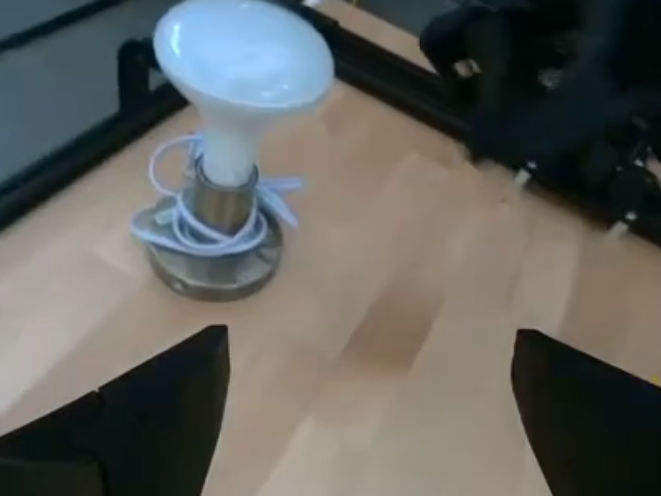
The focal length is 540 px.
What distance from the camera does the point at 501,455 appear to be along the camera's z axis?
35.4cm

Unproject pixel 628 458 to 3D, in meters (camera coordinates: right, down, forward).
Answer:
(0.040, 0.028, 0.072)

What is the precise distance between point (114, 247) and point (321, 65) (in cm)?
20.4

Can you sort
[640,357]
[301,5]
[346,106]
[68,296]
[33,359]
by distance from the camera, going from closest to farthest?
[33,359] → [68,296] → [640,357] → [346,106] → [301,5]

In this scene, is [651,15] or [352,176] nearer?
[651,15]

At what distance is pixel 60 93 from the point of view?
1808 millimetres

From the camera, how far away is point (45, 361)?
0.32m

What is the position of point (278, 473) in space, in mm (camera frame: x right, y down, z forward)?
(-30, 132, 308)

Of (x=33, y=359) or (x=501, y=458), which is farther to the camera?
(x=501, y=458)

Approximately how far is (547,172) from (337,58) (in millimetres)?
266

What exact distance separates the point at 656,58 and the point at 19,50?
219.8 cm

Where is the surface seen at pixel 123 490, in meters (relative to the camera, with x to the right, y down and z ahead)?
(-0.025, 0.029, 0.062)

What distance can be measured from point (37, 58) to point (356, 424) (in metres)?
2.06

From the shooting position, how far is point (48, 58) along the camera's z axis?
192.7 centimetres

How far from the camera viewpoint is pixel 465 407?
372 millimetres

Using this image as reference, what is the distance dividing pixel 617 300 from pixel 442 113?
0.866 feet

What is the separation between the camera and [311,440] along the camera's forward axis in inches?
12.89

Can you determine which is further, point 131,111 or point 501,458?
point 131,111

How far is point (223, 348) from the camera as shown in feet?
0.33

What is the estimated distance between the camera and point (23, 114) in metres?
1.69

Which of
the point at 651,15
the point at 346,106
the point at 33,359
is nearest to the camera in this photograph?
the point at 651,15

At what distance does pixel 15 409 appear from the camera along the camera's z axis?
0.29 metres

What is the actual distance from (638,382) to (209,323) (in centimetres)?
31.3
